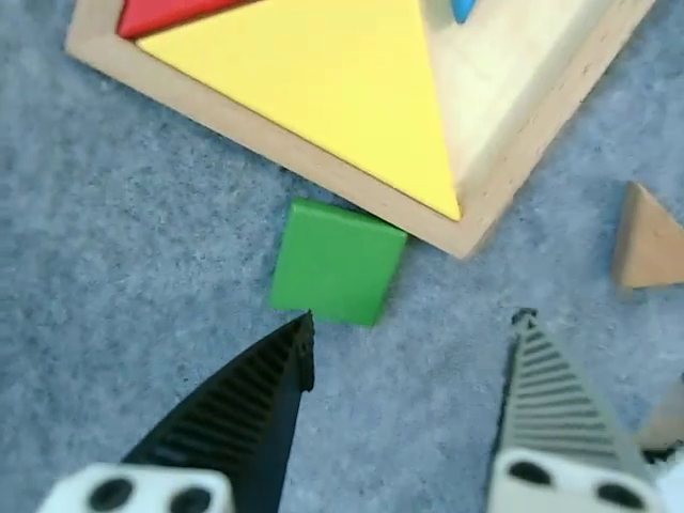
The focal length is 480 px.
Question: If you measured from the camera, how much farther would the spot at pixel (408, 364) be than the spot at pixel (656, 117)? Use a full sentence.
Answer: The offset in depth of the spot at pixel (408, 364) relative to the spot at pixel (656, 117) is 33 millimetres.

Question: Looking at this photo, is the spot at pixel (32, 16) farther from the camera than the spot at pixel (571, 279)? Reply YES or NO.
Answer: NO.

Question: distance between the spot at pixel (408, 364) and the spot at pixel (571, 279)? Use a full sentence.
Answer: The straight-line distance between the spot at pixel (408, 364) and the spot at pixel (571, 279) is 61 millimetres.

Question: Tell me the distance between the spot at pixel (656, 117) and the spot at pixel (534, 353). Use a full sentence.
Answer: distance from the spot at pixel (656, 117) to the spot at pixel (534, 353) is roughly 84 millimetres

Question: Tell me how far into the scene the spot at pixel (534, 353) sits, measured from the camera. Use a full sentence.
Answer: Looking through the camera, the spot at pixel (534, 353) is about 101 millimetres away.

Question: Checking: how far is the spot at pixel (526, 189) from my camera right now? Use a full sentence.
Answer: Seen from the camera, the spot at pixel (526, 189) lies at a depth of 144 millimetres.

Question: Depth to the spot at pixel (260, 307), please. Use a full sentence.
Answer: The z-distance from the camera to the spot at pixel (260, 307) is 158 millimetres.

